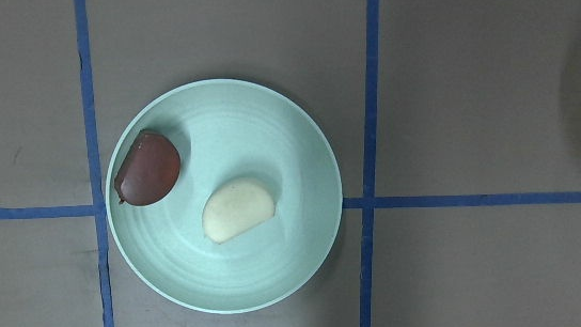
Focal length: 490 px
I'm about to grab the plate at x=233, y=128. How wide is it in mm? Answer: 197 millimetres
